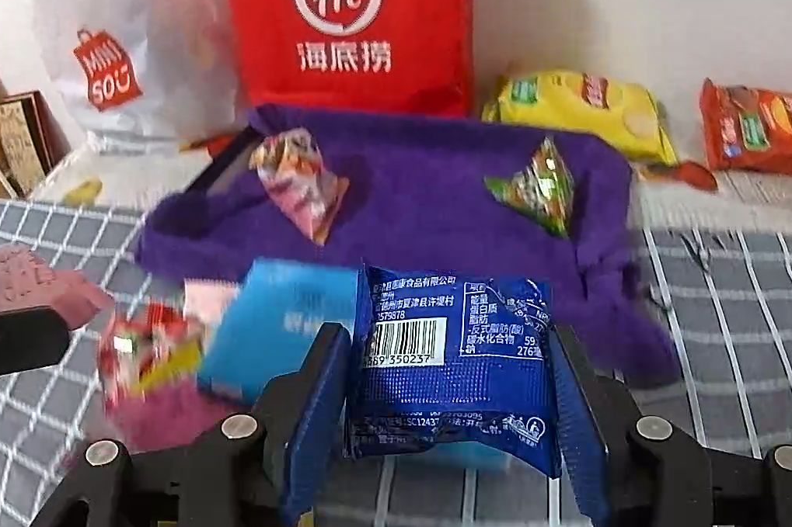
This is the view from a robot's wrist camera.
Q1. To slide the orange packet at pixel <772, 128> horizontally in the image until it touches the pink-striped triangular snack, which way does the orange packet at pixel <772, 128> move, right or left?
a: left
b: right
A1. a

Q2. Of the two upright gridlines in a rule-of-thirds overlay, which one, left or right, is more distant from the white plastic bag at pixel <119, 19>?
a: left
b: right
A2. b

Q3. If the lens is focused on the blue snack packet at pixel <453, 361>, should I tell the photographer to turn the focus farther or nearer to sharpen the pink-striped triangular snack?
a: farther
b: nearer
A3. a

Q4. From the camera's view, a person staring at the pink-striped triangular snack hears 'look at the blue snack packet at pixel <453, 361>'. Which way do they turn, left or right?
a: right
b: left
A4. a

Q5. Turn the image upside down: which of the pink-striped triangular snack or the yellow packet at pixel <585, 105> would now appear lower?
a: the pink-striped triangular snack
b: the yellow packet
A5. b

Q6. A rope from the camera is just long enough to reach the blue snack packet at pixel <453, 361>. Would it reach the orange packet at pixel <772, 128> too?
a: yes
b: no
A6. b

